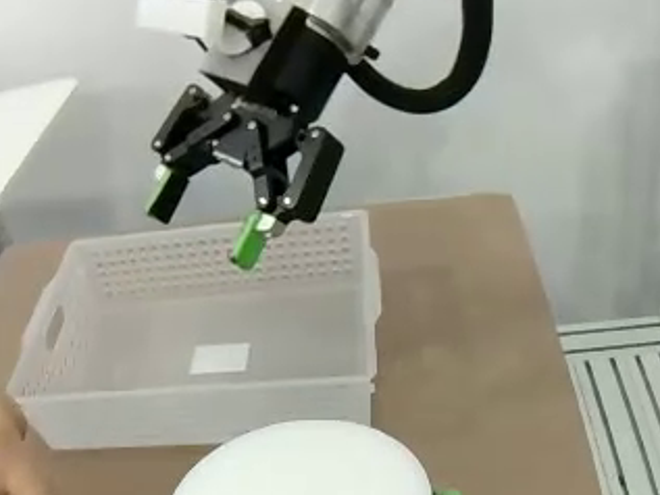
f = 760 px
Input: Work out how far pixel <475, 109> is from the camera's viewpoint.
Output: 1.434 metres
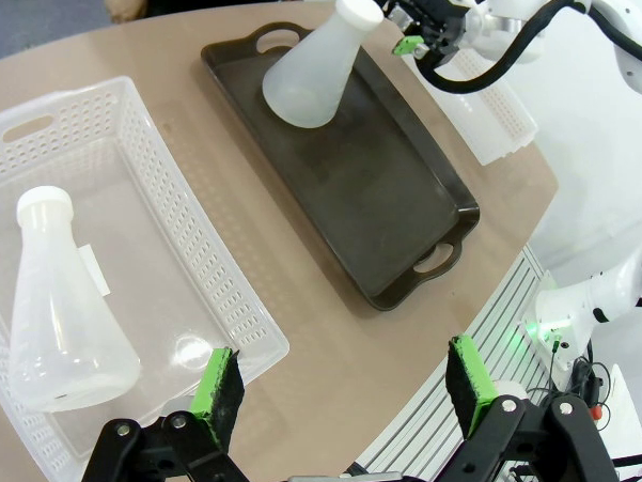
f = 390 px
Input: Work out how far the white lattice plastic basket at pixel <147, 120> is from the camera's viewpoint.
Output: 0.299 metres
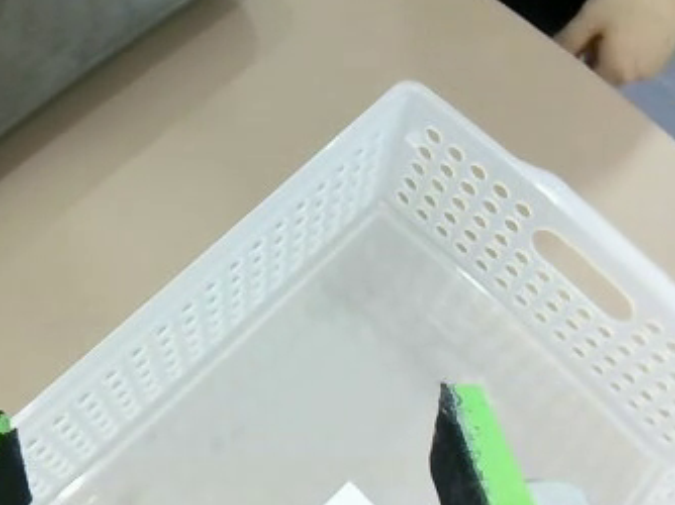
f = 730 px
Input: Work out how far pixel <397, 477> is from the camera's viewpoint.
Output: 0.304 metres
